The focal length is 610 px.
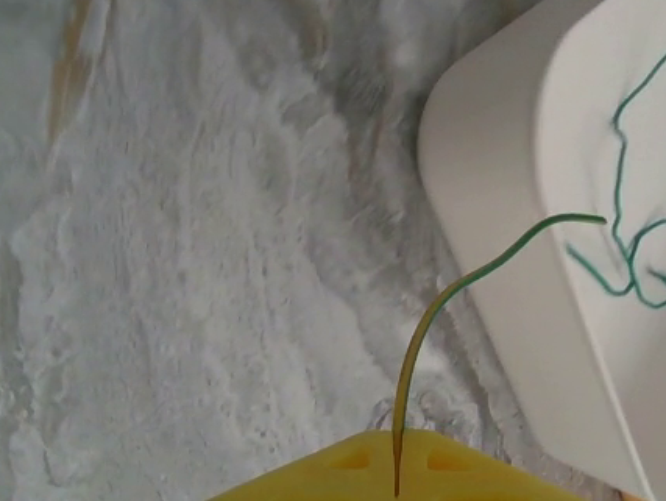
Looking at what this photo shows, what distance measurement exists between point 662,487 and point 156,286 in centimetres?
27.0

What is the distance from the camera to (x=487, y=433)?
32.0 centimetres

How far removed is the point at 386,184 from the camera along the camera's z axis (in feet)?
0.88

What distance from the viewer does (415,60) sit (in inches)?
10.71

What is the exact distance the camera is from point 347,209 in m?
0.26

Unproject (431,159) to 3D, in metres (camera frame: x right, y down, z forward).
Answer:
(0.042, -0.039, 0.258)

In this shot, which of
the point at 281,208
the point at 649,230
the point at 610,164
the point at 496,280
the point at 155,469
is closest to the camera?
the point at 155,469

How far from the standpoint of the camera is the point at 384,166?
10.48 inches

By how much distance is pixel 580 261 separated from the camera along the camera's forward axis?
352 millimetres

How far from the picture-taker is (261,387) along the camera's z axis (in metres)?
0.24

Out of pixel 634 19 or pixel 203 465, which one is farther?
pixel 634 19

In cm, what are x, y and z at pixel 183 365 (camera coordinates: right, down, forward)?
(-5.2, 4.0, 22.0)

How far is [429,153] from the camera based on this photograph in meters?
0.26

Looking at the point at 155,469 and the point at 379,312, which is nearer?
the point at 155,469

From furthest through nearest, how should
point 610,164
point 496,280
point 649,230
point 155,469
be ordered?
1. point 649,230
2. point 610,164
3. point 496,280
4. point 155,469

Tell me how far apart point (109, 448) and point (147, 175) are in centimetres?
9.0

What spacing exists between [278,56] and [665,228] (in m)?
0.32

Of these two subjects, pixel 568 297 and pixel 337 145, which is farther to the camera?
pixel 337 145

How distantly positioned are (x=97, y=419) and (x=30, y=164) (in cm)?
8.3

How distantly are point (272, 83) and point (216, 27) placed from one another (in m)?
0.03

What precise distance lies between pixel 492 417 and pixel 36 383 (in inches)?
8.71

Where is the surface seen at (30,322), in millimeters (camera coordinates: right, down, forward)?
(-90, 21, 191)

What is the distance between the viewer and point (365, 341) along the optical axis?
267 mm
